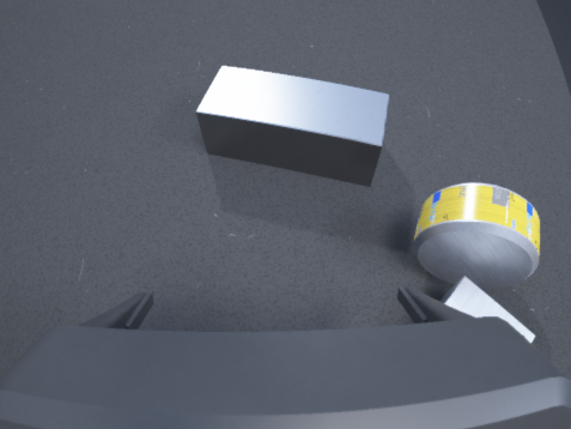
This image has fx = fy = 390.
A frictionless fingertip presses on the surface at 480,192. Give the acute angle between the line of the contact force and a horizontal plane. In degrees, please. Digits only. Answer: 68
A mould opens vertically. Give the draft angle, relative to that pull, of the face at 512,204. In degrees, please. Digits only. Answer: 83
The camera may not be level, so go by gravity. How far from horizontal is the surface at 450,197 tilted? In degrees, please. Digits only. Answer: 48
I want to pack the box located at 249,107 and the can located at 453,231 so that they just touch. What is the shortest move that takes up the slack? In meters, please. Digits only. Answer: 0.048
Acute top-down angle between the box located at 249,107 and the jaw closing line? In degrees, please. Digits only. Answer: 16
